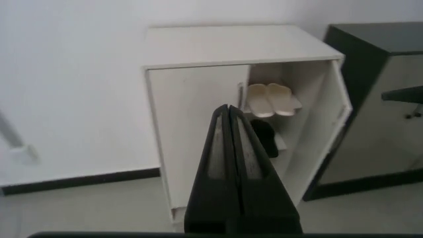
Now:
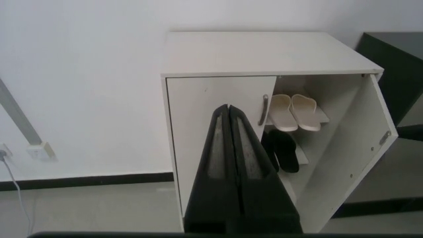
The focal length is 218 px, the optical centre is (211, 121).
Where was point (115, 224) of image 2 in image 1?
[106, 221]
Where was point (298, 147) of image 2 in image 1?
[277, 134]
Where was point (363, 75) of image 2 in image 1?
[327, 62]
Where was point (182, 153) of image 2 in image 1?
[167, 142]
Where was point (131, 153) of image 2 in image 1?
[117, 150]
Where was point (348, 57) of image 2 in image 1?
[314, 46]
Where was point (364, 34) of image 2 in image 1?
[330, 25]
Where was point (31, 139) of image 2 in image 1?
[13, 142]
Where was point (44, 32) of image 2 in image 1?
[22, 32]
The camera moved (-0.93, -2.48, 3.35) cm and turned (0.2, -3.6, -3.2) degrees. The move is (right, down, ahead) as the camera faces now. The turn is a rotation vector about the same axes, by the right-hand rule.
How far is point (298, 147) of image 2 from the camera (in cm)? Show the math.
Same point in image 1: (277, 134)
Lens distortion: small
Corrected for the turn = (277, 134) rotated by (-0.2, 3.6, 3.2) degrees = (291, 139)
Disparity in y = 139 - 147 = -8 px, too small to triangulate
Estimated depth ≈ 75.4 cm
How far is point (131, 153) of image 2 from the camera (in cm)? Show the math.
Same point in image 1: (117, 150)
Lens distortion: small
Corrected for the turn = (117, 150) rotated by (-0.2, 3.6, 3.2) degrees = (131, 145)
Disparity in y = 145 - 153 = -8 px, too small to triangulate
Estimated depth ≈ 83.7 cm
